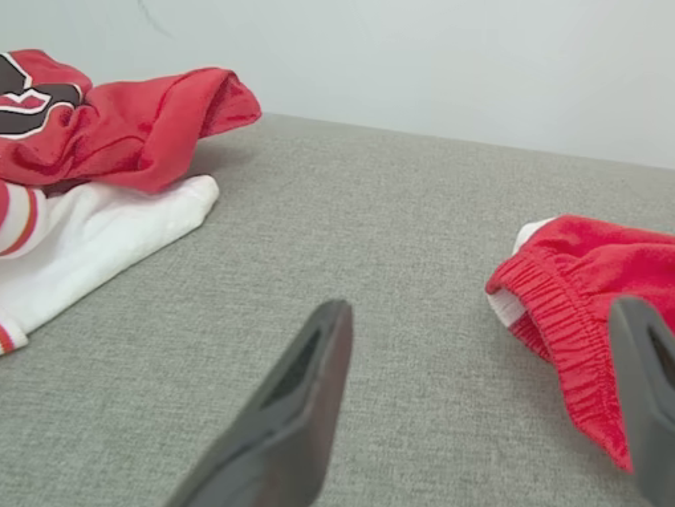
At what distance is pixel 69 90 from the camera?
1.060 ft

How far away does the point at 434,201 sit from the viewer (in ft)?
1.080

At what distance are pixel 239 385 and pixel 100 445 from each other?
0.140 ft

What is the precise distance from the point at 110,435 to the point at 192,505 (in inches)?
5.86

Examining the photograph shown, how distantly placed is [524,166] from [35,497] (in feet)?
0.965

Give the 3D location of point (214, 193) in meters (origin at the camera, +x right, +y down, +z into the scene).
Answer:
(-0.055, -0.028, 0.317)

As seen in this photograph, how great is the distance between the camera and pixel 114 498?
194 mm

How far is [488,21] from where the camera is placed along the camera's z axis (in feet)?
1.770

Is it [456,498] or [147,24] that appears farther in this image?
[147,24]

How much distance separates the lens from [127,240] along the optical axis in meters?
0.283

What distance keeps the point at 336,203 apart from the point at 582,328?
0.533ft

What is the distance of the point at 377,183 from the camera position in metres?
0.349

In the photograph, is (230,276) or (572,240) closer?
(572,240)

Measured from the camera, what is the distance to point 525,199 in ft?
1.103

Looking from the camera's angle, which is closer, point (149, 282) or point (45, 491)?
point (45, 491)

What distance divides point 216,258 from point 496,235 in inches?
4.88

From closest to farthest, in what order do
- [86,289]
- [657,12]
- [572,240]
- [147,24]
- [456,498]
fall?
[456,498]
[572,240]
[86,289]
[657,12]
[147,24]

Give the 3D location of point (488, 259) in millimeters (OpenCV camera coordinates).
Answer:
(66, 3, 281)

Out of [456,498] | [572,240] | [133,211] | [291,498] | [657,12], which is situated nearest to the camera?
[291,498]

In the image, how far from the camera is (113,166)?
11.86 inches

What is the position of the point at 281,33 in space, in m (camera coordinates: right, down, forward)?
(-0.047, -0.189, 0.582)

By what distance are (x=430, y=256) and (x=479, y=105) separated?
1.088ft

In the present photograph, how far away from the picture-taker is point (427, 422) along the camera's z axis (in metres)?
0.208
